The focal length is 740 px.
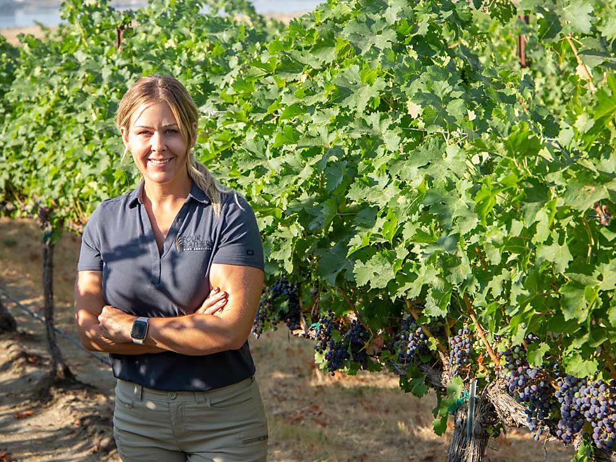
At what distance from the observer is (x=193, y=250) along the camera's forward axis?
2.61 m

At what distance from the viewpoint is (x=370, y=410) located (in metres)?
8.21

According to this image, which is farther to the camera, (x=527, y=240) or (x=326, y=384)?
(x=326, y=384)

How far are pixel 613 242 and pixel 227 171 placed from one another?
222 centimetres

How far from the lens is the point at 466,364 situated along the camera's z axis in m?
3.07

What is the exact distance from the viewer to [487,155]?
9.15 feet

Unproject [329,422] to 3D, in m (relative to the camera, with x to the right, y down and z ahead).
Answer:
(0.24, 2.06, 7.95)

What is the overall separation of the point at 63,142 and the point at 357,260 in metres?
4.85

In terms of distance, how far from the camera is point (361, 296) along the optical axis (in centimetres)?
349

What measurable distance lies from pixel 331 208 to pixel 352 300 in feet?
1.84

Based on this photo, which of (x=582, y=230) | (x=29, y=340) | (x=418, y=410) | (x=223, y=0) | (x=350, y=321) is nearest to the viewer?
(x=582, y=230)

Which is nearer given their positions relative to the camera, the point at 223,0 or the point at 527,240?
the point at 527,240

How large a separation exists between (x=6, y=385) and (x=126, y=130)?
22.1ft

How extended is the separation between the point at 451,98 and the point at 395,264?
2.24ft

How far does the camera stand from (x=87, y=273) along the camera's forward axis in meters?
2.79

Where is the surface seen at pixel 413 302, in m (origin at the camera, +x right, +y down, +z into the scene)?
(0.46, 0.31, 3.21)

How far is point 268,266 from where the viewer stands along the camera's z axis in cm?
356

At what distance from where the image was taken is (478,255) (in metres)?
2.72

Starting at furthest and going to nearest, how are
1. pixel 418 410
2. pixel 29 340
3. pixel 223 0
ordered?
1. pixel 29 340
2. pixel 418 410
3. pixel 223 0

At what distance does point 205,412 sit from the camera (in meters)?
2.62

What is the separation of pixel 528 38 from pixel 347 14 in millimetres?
3417

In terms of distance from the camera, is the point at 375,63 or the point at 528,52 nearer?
the point at 375,63

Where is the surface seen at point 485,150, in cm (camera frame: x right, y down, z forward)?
(57, -26, 238)
